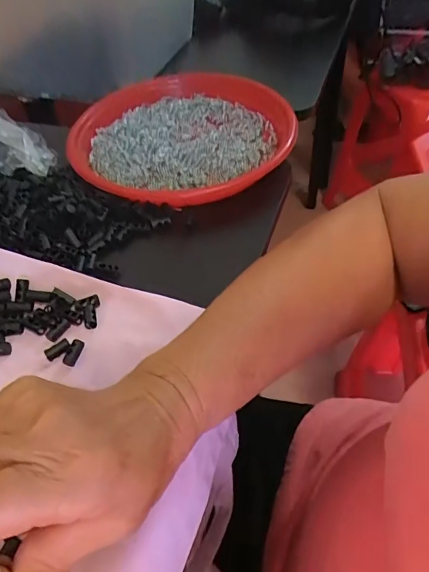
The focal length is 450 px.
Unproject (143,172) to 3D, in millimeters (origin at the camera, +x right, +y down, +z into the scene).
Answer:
(-73, -116, 459)

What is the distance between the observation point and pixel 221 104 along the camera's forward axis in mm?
525

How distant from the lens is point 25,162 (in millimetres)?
456

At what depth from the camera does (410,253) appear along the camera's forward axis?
0.992 feet

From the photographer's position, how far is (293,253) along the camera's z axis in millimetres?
308

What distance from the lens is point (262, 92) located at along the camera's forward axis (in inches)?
19.93

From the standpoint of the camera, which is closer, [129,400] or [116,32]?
[129,400]

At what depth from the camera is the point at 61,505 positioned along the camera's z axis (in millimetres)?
172

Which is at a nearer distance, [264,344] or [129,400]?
[129,400]

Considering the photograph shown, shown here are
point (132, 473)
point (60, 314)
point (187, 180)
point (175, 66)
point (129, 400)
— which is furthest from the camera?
point (175, 66)

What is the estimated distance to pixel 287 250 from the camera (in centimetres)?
31.2

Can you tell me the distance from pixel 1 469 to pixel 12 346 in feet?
0.576

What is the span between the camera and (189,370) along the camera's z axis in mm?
253

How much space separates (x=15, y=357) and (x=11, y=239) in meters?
0.115

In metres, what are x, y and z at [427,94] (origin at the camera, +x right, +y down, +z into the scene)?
(0.513, -0.463, 1.085)

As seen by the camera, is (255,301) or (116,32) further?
(116,32)

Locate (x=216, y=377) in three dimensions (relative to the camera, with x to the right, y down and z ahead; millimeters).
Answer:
(1, 52, 255)

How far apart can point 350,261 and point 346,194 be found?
135.7cm

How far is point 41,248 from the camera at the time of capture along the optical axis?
37.8cm

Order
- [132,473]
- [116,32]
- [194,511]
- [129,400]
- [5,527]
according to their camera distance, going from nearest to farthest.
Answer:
1. [5,527]
2. [132,473]
3. [129,400]
4. [194,511]
5. [116,32]

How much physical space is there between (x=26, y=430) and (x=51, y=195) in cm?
28.2

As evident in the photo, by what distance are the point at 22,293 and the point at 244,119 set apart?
315 millimetres

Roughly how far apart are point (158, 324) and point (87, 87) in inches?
15.11
